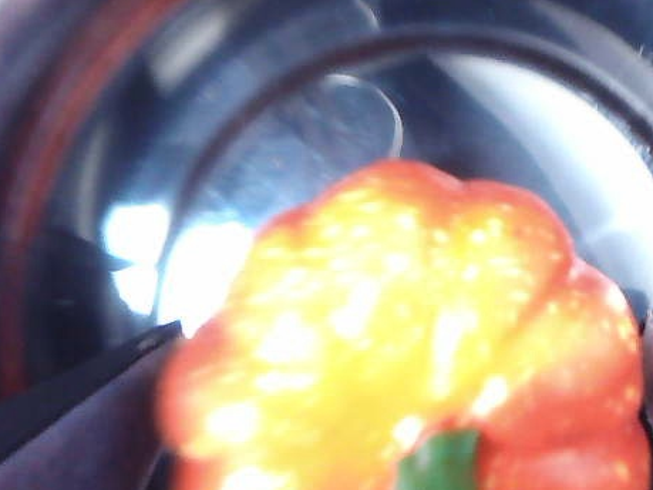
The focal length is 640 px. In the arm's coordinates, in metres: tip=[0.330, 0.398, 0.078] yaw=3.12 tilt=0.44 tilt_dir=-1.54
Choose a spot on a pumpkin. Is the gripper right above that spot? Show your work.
Pumpkin: at (404, 358)
Where the gripper would land: (414, 335)
Gap right in the image: about -0.001 m
Gap up in the image: about 0.002 m
Image right, in the arm's axes = (cos(yaw), sin(yaw)) = (cos(3.12), sin(3.12)) = (-1.000, 0.022)
Image up, in the arm's axes = (-sin(yaw), cos(yaw)) = (-0.022, -1.000)
Move = gap right * image right + gap up * image up = -0.001 * (-1.000, 0.022) + 0.002 * (-0.022, -1.000) = (0.001, -0.002) m
Target = tip + move = (0.330, 0.398) + (0.001, -0.002) = (0.331, 0.396) m
Length of the move = sqrt(0.001^2 + (-0.002)^2) = 0.002 m
Lined up (within 0.02 m)? 0.002 < 0.02, so yes
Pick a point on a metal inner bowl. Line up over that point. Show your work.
Metal inner bowl: at (377, 86)
Where the gripper would land: (414, 335)
Gap right in the image: about -0.010 m
Gap up in the image: about 0.057 m
Image right, in the arm's axes = (cos(yaw), sin(yaw)) = (cos(3.12), sin(3.12)) = (-1.000, 0.022)
Image up, in the arm's axes = (-sin(yaw), cos(yaw)) = (-0.022, -1.000)
Move = gap right * image right + gap up * image up = -0.010 * (-1.000, 0.022) + 0.057 * (-0.022, -1.000) = (0.009, -0.057) m
Target = tip + move = (0.330, 0.398) + (0.009, -0.057) = (0.339, 0.341) m
Length of the move = sqrt(0.009^2 + (-0.057)^2) = 0.058 m
Lined up before moving (within 0.02 m)? 0.058 >= 0.02, so no
